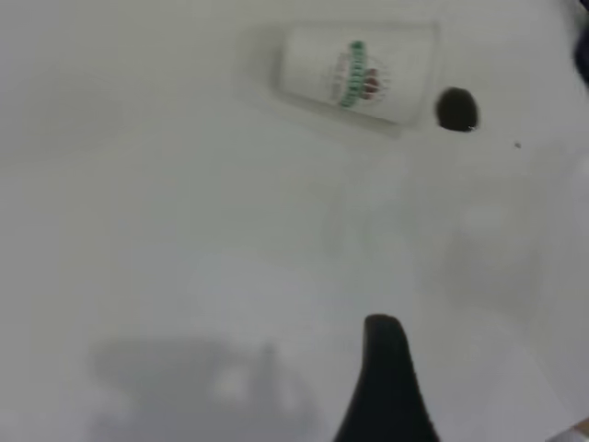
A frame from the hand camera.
The distance between the lens and the cup at x=359, y=73 is 45cm.
The distance between the lens and the spot at x=280, y=42 is 52cm.
The distance between the lens and the spot at x=240, y=394 is 45cm.
